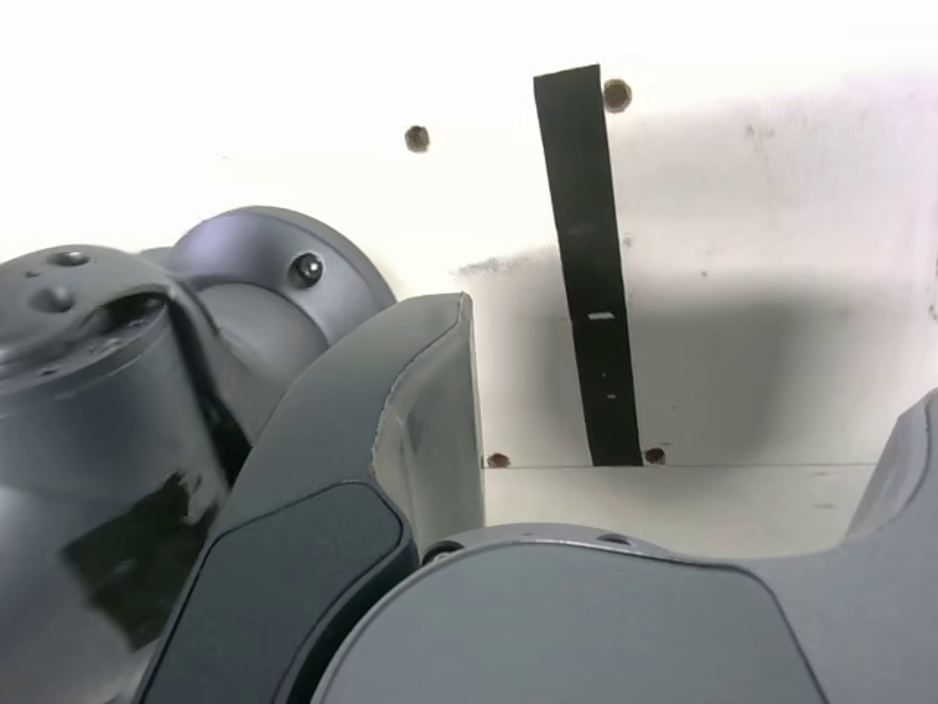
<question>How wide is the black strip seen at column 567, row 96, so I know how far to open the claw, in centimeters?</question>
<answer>Around 2 cm across.</answer>
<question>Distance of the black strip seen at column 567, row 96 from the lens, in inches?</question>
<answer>About 7 in.</answer>
